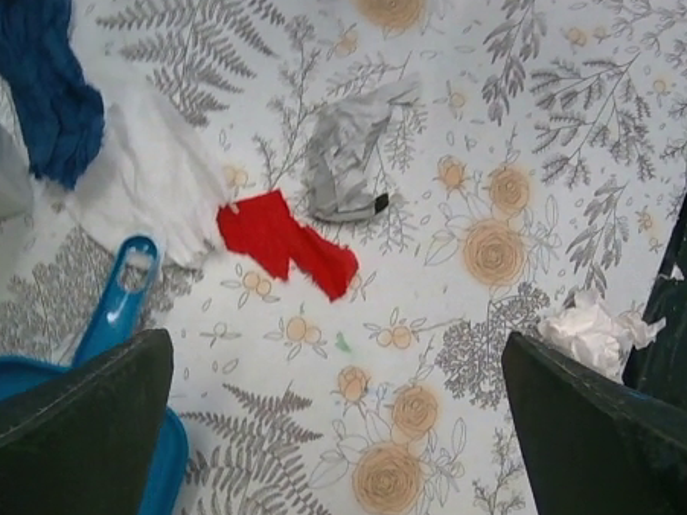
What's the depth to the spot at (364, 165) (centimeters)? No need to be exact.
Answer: about 35 cm
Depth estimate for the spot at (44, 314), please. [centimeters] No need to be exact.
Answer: about 31 cm
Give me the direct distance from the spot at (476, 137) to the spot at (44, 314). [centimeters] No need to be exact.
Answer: about 27 cm
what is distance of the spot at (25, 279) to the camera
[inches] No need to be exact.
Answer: about 12 in
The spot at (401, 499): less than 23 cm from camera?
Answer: nope
